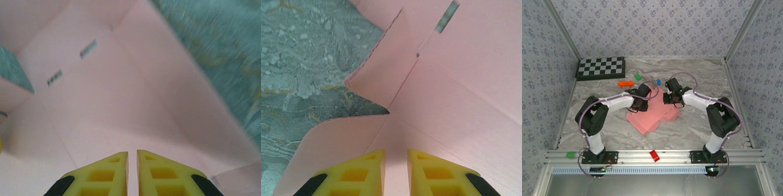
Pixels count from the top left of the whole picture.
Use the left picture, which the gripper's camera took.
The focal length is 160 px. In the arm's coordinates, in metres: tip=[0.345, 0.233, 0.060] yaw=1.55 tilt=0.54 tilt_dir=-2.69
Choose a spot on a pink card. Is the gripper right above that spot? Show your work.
Pink card: at (106, 106)
Going straight down, the gripper lands at: (146, 141)
Offset right in the picture ≈ -0.036 m
Offset up in the picture ≈ 0.030 m
Picture right, in the arm's axes = (cos(yaw), sin(yaw)) = (cos(1.55), sin(1.55)) = (0.021, 1.000)
Picture up, in the arm's axes = (-sin(yaw), cos(yaw)) = (-1.000, 0.021)
Move = offset right · picture right + offset up · picture up = -0.036 · (0.021, 1.000) + 0.030 · (-1.000, 0.021) = (-0.031, -0.035) m
Target = tip + move = (0.345, 0.233) + (-0.031, -0.035) = (0.314, 0.198) m
Length of the move = √((-0.031)² + (-0.035)²) = 0.047 m
Lined up (within 0.02 m)? 0.047 ≥ 0.02, so no
